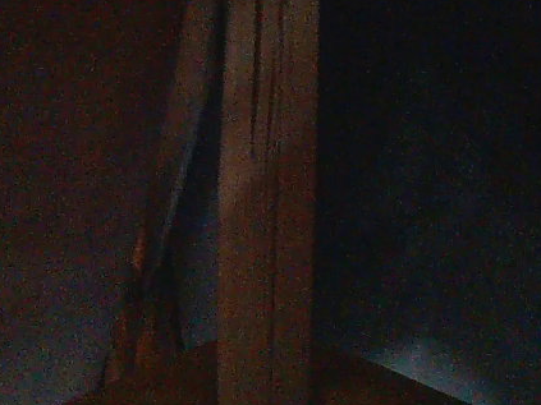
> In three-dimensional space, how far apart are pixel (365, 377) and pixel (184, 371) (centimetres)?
2.7 cm
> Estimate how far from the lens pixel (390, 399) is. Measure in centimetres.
Maybe 6.9 cm.
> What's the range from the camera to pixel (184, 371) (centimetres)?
It's about 7.7 cm away.
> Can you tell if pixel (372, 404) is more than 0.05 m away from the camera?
yes
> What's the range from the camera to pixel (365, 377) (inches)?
The depth is 3.0 in.
